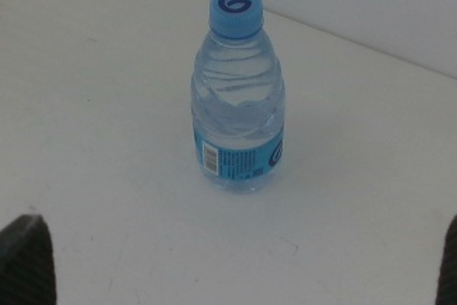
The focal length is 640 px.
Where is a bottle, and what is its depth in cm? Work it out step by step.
Pixel: (235, 82)
Edge pixels: (191, 89), (283, 89)
Span in the image = 283 - 191 = 92 px
Real span: about 6.1 cm
Depth = focal length * real span / span in the image = 640 * 6.1 / 92 = 42.4 cm
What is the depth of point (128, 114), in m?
0.53
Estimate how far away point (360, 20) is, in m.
0.60
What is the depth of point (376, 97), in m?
0.56
